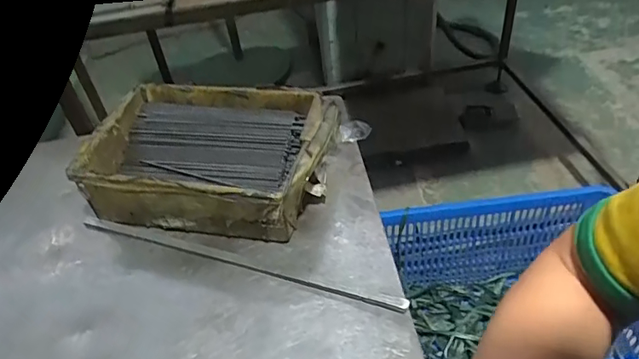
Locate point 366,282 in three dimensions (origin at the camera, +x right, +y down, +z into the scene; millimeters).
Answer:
(45, 98, 475)

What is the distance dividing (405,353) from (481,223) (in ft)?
2.798

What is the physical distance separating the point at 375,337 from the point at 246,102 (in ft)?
1.067

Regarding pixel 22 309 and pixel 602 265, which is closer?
pixel 602 265

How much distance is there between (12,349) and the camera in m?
0.448

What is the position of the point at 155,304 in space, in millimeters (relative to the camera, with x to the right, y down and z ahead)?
(-157, 120, 477)

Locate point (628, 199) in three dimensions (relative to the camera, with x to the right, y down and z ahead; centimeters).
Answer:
(18.9, 1.2, 30.5)

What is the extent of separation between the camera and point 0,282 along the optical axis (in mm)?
508

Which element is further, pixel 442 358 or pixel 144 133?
pixel 442 358

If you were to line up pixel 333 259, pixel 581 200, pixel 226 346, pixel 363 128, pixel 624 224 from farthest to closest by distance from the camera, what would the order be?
pixel 581 200, pixel 363 128, pixel 333 259, pixel 226 346, pixel 624 224

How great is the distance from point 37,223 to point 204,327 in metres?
0.261

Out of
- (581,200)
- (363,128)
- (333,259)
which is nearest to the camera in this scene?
(333,259)

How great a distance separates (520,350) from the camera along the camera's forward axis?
0.314 meters

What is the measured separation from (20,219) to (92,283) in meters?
0.156

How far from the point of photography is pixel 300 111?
59.5cm

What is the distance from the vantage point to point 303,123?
56.1cm

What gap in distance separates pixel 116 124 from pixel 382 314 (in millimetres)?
377

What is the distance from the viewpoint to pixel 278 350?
17.06 inches

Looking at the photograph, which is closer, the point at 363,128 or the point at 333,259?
the point at 333,259

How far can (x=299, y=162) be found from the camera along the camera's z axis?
0.487m

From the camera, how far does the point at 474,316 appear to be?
116.7 centimetres

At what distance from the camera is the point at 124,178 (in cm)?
50.3

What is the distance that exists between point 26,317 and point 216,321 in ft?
0.597
